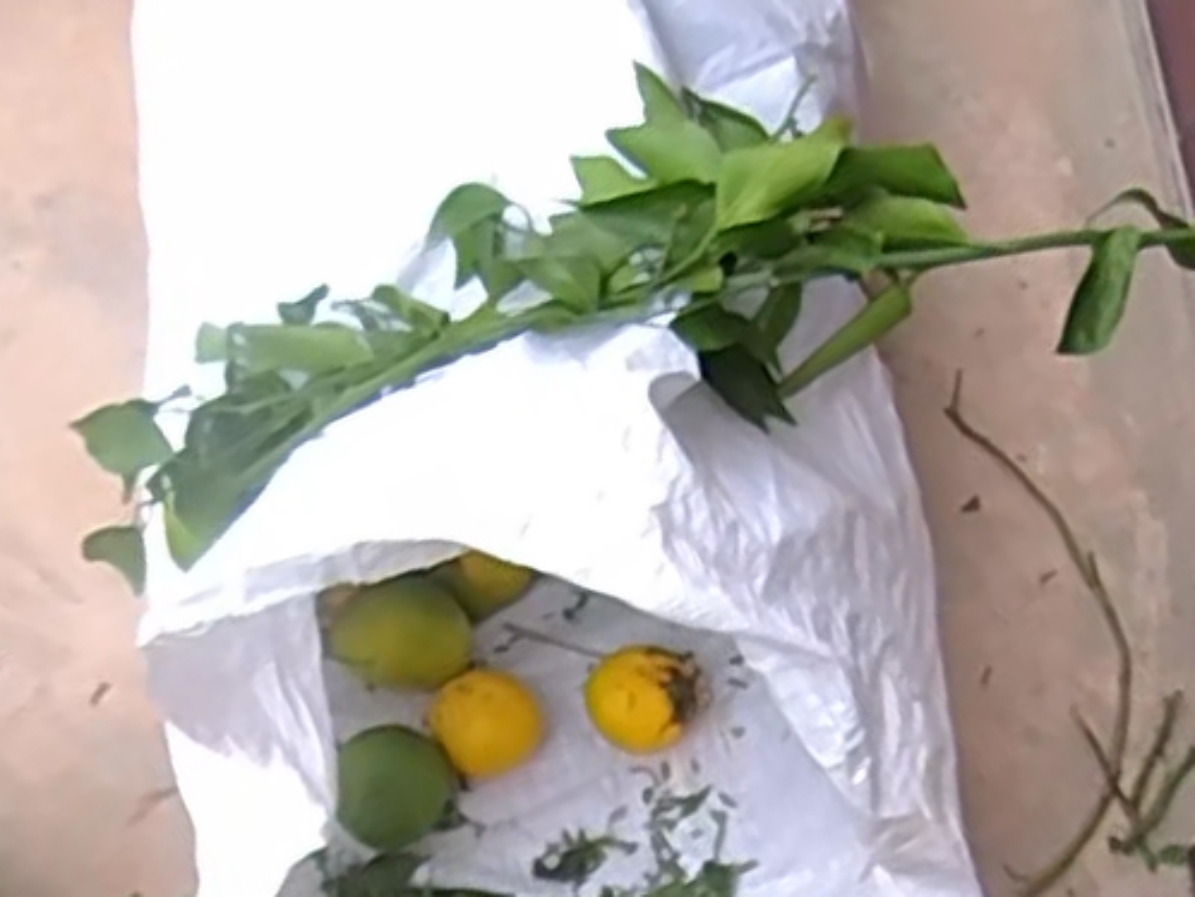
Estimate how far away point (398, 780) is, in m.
0.703
